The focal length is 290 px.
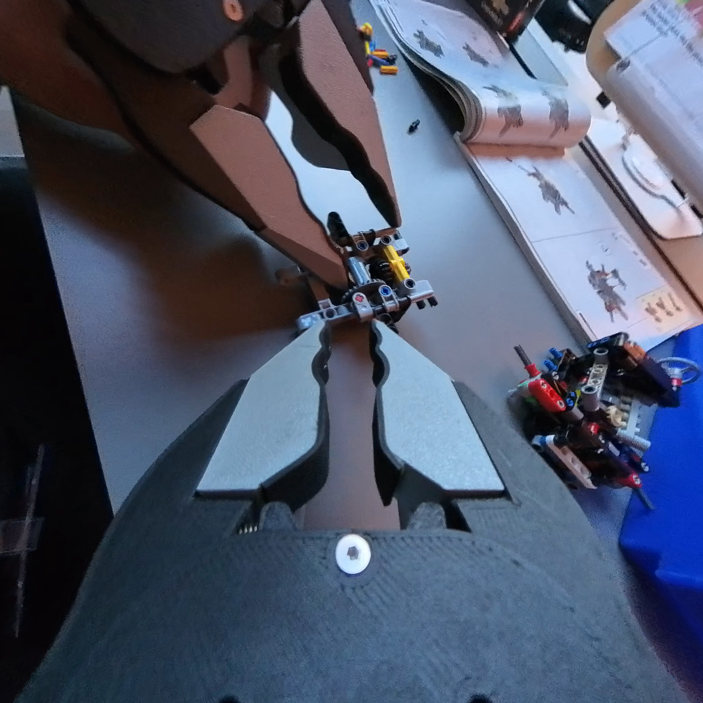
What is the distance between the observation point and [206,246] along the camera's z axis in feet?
0.55

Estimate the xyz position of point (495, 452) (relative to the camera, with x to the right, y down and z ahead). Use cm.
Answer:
(3.5, 2.5, 7.2)

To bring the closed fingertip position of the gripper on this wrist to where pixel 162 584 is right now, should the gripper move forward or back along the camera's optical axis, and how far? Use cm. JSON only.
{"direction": "back", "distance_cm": 10.7}

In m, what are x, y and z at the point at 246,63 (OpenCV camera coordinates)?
(-0.045, -0.123, 0.126)

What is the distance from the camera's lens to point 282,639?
41 millimetres

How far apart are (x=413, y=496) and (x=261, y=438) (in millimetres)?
40

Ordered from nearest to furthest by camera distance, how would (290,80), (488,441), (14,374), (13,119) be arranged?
1. (488,441)
2. (290,80)
3. (14,374)
4. (13,119)

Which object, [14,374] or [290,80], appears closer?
[290,80]

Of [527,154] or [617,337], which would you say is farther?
[527,154]

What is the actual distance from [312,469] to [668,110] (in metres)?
0.53

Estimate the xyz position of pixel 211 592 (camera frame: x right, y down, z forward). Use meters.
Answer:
(-0.021, 0.037, 0.045)

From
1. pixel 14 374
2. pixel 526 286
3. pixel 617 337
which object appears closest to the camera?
pixel 14 374

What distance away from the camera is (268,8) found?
0.10 metres

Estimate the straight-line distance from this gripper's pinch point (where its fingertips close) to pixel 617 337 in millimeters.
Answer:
184

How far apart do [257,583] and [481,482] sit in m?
0.05

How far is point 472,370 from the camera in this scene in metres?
0.20

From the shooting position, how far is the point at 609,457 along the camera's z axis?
16.9 cm

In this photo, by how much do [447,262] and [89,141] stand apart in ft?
0.78

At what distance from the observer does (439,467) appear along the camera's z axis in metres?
0.07

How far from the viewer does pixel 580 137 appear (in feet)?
1.17

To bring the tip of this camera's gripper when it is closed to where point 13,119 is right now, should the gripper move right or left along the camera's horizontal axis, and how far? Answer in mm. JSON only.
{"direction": "left", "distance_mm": 965}

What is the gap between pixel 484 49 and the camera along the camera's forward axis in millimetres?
407

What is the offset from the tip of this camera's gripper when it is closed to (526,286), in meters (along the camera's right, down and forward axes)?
(0.154, -0.043, 0.105)

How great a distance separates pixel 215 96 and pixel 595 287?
0.34m

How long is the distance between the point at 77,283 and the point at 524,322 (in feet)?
0.94

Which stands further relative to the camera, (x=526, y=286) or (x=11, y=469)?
(x=526, y=286)

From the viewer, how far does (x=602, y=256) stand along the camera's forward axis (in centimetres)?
31.3
